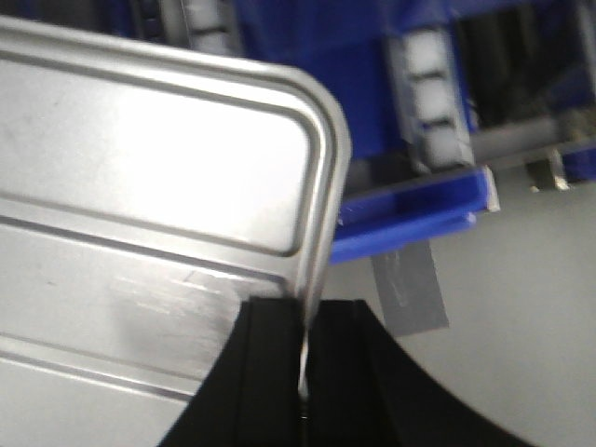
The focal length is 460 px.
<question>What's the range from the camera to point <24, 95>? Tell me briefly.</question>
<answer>The camera depth at point <24, 95> is 129 millimeters.</answer>
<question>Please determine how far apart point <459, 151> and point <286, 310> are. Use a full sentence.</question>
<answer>A string stretched from point <459, 151> to point <286, 310> would measure 277 millimeters.</answer>
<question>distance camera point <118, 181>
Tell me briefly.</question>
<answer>In camera coordinates, point <118, 181> has a depth of 130 millimeters.</answer>
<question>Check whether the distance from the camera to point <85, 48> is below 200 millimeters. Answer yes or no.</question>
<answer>Yes</answer>
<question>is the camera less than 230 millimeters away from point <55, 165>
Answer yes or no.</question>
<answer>Yes</answer>
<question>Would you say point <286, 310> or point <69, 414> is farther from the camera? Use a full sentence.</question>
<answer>Measured from the camera, the farther of point <286, 310> and point <69, 414> is point <69, 414>.</answer>
